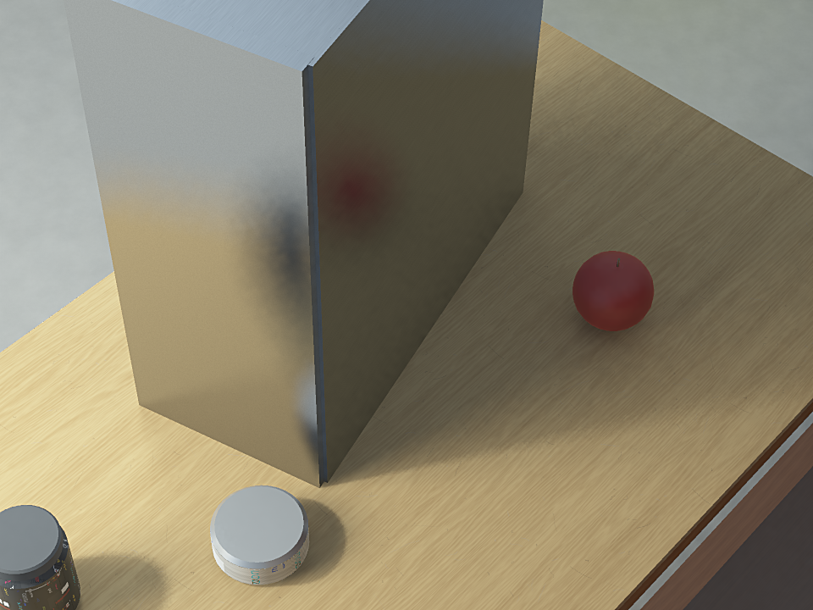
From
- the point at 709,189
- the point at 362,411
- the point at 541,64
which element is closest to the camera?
the point at 362,411

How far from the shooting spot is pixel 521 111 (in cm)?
155.1

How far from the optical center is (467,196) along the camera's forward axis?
149.4cm

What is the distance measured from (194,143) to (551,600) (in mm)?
508

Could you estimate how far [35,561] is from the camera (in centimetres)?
126.0

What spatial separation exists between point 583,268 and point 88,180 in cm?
136.0

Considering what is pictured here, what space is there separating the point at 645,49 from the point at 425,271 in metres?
1.581

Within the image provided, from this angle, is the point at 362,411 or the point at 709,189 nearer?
the point at 362,411

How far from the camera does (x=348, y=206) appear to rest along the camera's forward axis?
3.982ft

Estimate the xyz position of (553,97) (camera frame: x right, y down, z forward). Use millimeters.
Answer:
(165, -234, 1773)

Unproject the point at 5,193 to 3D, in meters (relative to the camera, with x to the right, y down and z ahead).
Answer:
(-0.674, -0.187, 2.651)

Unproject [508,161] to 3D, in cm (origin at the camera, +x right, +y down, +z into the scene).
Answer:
(10.2, -14.4, 157.8)

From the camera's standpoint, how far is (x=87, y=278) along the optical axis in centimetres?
253.2

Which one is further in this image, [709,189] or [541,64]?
[541,64]

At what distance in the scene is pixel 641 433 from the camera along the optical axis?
1.475 metres

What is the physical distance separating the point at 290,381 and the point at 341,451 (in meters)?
0.135

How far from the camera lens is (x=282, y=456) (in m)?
1.421

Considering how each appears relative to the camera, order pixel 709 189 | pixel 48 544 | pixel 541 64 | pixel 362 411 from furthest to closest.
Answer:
pixel 541 64
pixel 709 189
pixel 362 411
pixel 48 544

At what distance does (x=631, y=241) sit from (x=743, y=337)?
16.1cm

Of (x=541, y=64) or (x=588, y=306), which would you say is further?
(x=541, y=64)

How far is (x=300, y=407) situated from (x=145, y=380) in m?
0.180

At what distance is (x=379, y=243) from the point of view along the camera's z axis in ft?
4.310

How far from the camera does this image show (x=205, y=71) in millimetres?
1097
